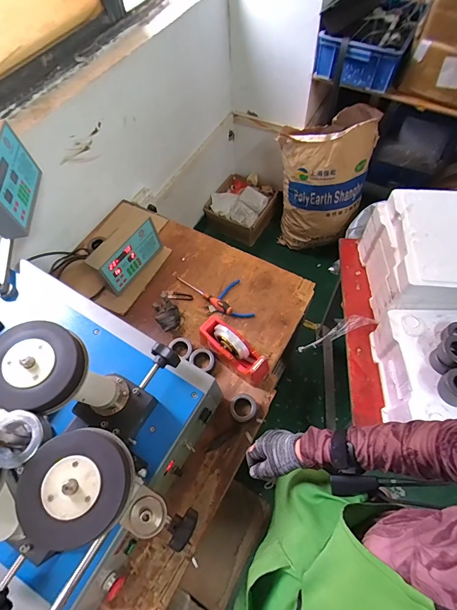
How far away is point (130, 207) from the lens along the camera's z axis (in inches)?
45.58

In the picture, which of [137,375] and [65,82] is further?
[65,82]

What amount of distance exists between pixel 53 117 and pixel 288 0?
913mm

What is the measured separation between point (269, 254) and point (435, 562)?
69.50 inches

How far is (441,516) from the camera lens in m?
0.26

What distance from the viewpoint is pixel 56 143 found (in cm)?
90.7

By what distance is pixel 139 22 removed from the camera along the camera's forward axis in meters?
1.03

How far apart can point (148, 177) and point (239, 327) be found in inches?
29.91

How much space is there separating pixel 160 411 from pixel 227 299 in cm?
42.9

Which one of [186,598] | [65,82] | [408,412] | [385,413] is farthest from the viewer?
[186,598]

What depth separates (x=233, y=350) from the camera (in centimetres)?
84.7

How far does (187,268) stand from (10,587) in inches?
31.81

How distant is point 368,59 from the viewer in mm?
1099

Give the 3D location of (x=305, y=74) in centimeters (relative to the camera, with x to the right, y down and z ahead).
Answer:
(29.9, -89.4, 127.4)

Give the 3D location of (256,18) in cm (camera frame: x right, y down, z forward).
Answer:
(10.4, -107.2, 122.9)

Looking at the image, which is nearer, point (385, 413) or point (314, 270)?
point (385, 413)

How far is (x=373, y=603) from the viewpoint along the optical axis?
255 mm

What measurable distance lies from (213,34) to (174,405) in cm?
137.1

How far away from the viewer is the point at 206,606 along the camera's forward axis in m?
1.14

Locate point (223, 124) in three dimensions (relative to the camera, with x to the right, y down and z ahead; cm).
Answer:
(-2.5, -85.9, 156.3)

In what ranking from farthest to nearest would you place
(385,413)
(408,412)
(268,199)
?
(268,199) → (385,413) → (408,412)

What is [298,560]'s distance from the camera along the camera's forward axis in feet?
1.47

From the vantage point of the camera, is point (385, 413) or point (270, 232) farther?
point (270, 232)
